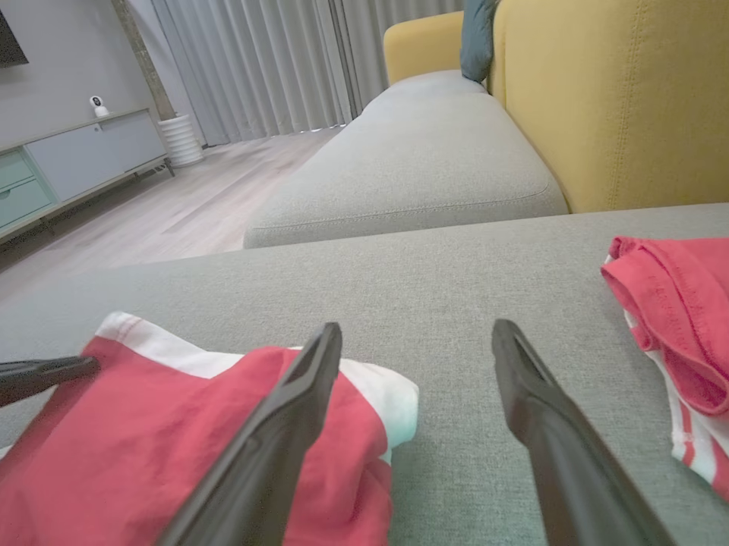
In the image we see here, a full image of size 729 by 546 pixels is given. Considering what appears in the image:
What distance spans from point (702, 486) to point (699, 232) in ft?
0.839

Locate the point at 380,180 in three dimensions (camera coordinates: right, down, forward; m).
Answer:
(0.029, -0.161, 0.668)

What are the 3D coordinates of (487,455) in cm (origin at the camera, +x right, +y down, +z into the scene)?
(5.8, 8.7, 16.6)

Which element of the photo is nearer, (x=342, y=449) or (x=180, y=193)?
(x=342, y=449)

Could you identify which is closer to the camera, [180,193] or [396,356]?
[396,356]

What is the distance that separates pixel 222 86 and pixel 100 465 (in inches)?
166.34

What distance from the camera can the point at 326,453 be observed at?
0.498 ft

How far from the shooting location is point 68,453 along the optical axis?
211 millimetres

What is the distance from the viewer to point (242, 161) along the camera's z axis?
10.180 feet

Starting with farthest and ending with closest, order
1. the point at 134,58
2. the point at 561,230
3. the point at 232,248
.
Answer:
the point at 134,58 > the point at 232,248 > the point at 561,230

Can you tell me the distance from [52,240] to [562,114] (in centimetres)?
262.8

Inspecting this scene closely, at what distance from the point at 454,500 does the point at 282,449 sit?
119mm

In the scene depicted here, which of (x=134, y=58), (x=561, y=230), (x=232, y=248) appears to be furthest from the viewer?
(x=134, y=58)

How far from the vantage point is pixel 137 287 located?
44.6cm

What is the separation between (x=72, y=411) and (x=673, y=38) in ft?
2.040

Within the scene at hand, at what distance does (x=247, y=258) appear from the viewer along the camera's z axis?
0.457m

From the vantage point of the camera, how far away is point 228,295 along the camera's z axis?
1.205ft

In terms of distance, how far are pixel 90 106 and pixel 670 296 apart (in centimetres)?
362.6

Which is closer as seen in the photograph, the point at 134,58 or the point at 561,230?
the point at 561,230

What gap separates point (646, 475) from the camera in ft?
0.456

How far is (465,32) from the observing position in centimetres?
171.4

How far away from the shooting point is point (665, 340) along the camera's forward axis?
0.495 feet

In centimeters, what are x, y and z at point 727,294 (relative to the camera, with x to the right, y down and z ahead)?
(17.6, 1.0, 15.8)
